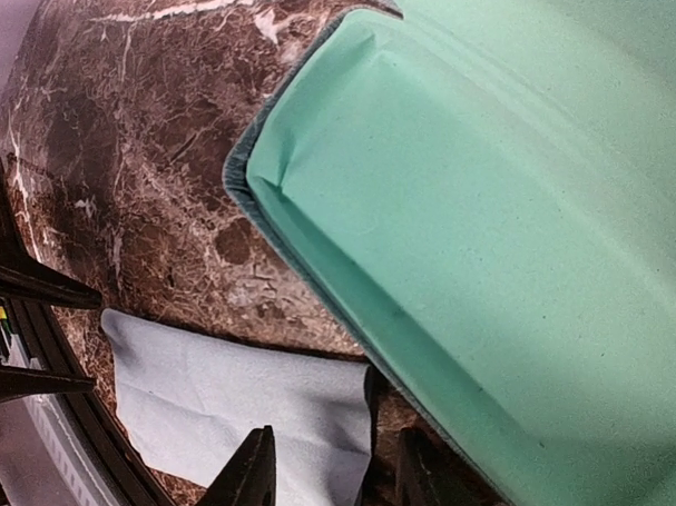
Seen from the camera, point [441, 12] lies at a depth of 73 mm.
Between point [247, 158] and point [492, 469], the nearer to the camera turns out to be point [492, 469].
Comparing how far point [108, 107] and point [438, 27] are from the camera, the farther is point [108, 107].
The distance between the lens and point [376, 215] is 101 mm.
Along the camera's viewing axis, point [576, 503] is 72 mm out.
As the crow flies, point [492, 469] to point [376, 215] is 71 mm.
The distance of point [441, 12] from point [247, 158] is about 68 mm.
